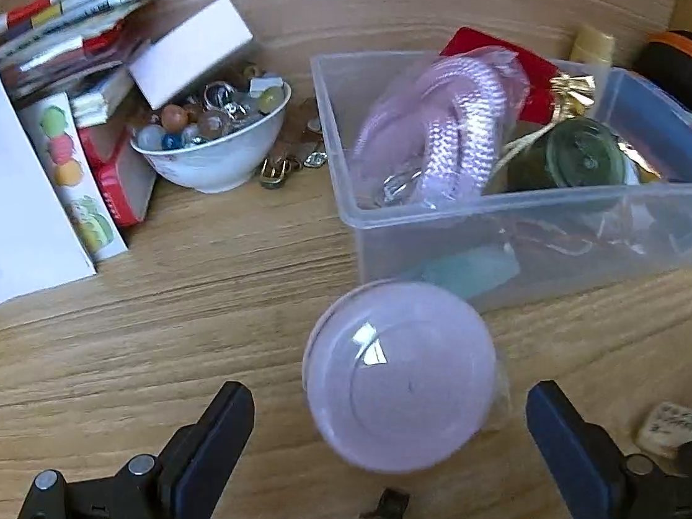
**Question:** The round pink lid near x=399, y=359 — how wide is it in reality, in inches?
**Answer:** Maybe 2.2 in.

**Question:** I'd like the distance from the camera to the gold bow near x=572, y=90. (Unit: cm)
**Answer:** It's roughly 16.4 cm from the lens.

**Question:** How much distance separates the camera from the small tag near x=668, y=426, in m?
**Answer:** It's 0.122 m away.

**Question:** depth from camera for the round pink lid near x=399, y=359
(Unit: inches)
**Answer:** 4.1 in.

